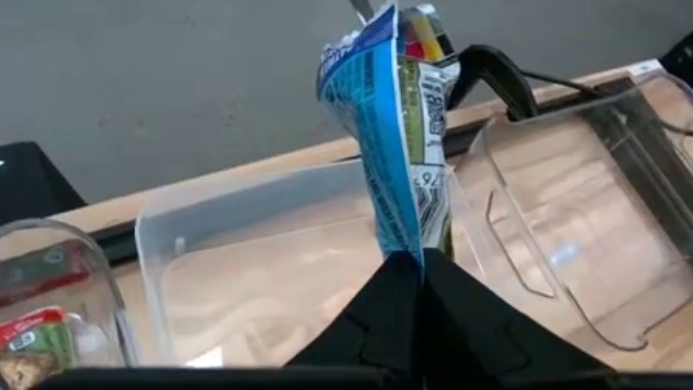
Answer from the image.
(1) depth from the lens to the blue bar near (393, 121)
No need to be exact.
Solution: 10 centimetres.
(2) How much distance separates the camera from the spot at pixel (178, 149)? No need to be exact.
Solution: 122 centimetres.
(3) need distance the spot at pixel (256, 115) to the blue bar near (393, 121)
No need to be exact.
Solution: 127 centimetres.
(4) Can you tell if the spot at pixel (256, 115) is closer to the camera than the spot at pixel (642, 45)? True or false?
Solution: True.
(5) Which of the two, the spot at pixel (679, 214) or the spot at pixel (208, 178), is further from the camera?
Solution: The spot at pixel (679, 214).
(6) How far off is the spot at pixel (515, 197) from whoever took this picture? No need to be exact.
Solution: 44 centimetres.
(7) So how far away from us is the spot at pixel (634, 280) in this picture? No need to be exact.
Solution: 44 centimetres.
